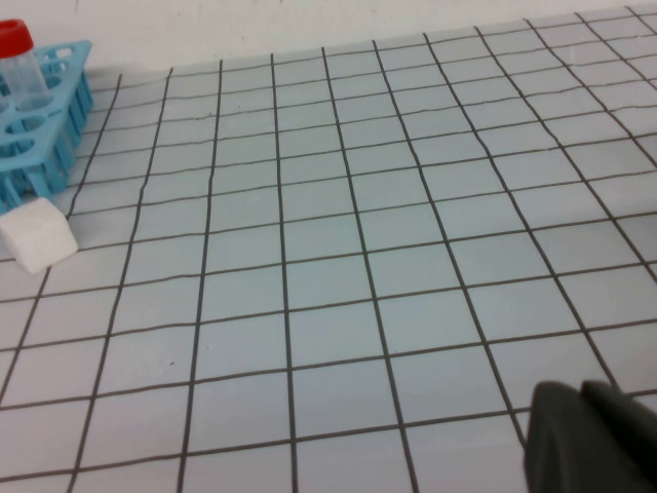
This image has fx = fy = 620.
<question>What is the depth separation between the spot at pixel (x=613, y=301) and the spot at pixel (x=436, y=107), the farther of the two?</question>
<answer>approximately 6.4 in</answer>
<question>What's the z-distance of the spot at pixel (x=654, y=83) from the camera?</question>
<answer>approximately 19.0 in</answer>
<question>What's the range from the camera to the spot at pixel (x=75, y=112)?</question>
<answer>approximately 18.9 in</answer>
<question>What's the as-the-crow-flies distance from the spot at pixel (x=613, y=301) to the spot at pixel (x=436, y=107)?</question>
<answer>approximately 8.7 in</answer>
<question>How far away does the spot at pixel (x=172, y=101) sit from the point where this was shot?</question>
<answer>approximately 20.7 in</answer>
